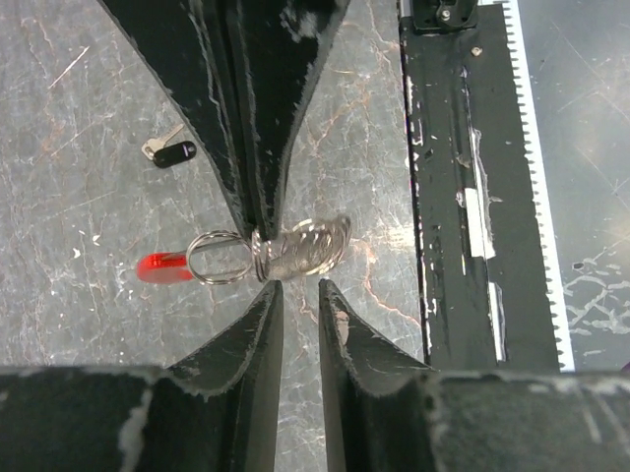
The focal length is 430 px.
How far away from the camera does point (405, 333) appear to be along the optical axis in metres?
0.398

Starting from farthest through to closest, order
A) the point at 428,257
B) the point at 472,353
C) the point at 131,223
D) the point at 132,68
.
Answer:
the point at 132,68 > the point at 131,223 > the point at 428,257 > the point at 472,353

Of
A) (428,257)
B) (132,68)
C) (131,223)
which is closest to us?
(428,257)

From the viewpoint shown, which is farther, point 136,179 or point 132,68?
point 132,68

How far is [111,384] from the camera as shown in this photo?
1.28 inches

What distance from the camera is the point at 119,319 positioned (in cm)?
41.6

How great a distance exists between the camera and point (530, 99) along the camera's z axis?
0.446 m

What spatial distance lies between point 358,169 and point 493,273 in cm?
16.6

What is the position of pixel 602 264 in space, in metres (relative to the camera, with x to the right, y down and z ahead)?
(0.268, 0.026, 0.400)

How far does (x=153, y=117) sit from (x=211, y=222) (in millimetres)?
144

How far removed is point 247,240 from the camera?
130 mm

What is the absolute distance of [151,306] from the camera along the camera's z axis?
41.8 centimetres

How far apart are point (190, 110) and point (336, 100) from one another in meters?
0.396

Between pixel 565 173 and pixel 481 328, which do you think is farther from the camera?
pixel 565 173

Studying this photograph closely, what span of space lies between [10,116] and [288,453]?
0.482 metres

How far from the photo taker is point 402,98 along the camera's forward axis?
457 millimetres

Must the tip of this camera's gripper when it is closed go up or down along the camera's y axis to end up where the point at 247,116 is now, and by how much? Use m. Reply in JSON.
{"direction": "up", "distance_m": 0.044}

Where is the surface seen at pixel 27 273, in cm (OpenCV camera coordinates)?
(-30.1, 3.9, 43.3)

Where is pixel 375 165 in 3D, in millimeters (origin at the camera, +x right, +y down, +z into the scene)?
(62, -73, 440)

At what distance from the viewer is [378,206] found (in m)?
0.429

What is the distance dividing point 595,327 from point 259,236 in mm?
382

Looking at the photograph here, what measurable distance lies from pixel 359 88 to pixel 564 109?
0.694 ft

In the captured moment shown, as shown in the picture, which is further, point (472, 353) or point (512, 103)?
point (512, 103)

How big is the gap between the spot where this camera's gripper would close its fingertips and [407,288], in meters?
0.277

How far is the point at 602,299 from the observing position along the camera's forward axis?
392 millimetres

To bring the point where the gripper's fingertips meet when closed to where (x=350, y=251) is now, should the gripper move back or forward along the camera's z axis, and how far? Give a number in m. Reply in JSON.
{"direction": "forward", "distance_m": 0.270}

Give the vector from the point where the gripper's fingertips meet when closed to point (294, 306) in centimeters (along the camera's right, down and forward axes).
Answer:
(-1.4, 4.9, 26.1)
